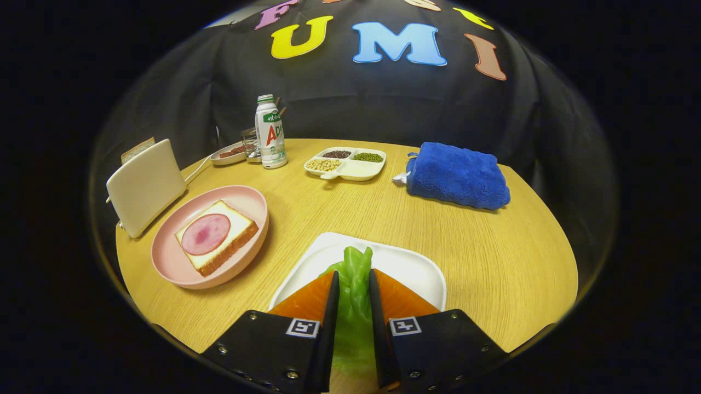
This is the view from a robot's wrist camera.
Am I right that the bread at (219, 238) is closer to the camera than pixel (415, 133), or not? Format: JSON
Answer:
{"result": true}
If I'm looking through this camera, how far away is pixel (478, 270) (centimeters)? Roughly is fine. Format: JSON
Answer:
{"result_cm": 16}
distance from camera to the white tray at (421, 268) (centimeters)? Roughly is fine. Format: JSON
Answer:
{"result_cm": 16}
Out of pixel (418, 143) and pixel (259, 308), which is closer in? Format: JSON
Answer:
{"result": "pixel (259, 308)"}
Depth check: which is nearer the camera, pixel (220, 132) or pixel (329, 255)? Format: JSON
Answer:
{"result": "pixel (329, 255)"}
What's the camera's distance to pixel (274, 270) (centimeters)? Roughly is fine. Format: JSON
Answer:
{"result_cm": 17}
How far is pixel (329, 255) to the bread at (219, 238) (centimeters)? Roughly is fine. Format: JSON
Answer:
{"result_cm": 14}
